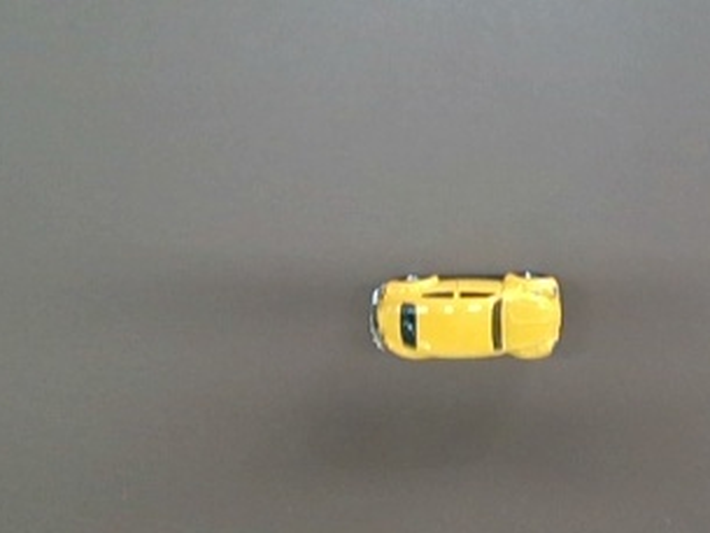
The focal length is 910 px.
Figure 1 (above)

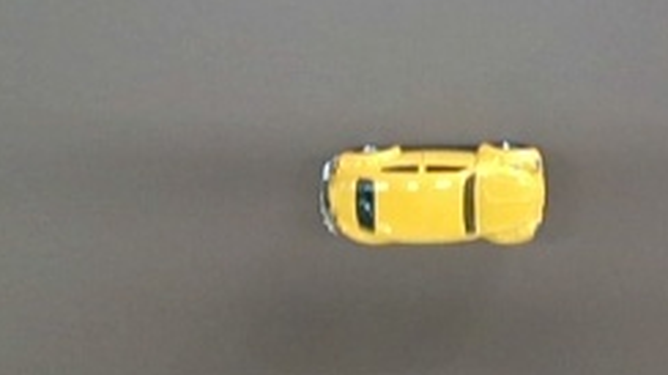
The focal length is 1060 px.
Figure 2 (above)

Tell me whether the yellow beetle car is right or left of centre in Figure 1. right
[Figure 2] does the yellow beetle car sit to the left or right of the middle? right
